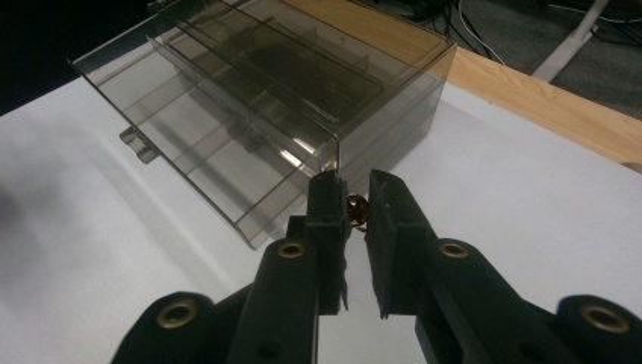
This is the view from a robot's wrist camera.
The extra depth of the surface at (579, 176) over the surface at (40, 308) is 4.5 cm.
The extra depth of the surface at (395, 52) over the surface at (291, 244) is 21.9 cm.
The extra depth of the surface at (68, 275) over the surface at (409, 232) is 19.1 cm.
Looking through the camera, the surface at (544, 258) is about 25.6 cm away.
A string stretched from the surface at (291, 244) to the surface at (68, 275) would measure 28.2 cm.
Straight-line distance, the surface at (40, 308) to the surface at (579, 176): 46.4 cm.
